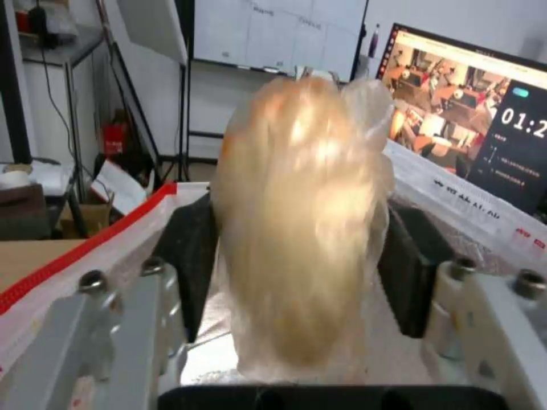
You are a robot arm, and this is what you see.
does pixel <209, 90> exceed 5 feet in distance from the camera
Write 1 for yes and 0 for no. 1
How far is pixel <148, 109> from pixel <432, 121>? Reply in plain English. distance from pixel <148, 109> to pixel <432, 121> is roughly 7.8 feet
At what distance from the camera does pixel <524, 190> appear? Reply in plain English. The distance between the camera and pixel <524, 190> comes out to 3.0 feet.
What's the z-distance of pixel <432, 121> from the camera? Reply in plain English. Pixel <432, 121> has a depth from the camera of 3.4 feet.
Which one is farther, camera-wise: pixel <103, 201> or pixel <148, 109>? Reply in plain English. Of pixel <103, 201> and pixel <148, 109>, the more distant from the viewpoint is pixel <148, 109>.
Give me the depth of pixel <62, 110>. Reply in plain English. The scene depth at pixel <62, 110> is 4.7 feet.
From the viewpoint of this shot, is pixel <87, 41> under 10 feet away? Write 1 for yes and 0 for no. 1
